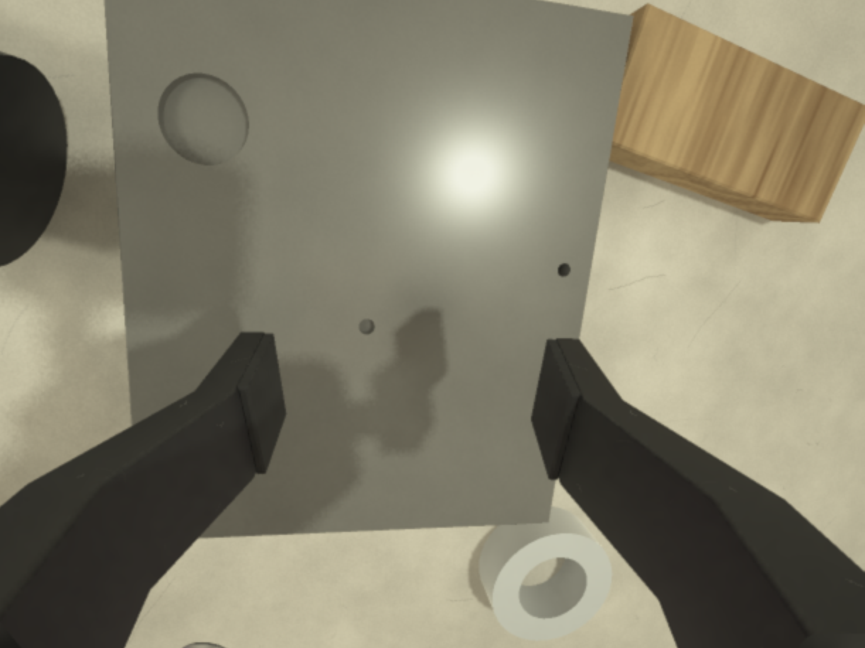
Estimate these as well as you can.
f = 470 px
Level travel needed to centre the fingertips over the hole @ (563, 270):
6.1 cm
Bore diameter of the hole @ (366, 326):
0.5 cm
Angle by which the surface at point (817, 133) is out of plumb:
90°
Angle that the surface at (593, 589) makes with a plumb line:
89°
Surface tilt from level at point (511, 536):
90°
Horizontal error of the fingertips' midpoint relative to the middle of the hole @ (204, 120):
7.6 cm
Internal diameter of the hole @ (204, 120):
2.3 cm
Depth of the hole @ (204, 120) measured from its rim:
0.5 cm
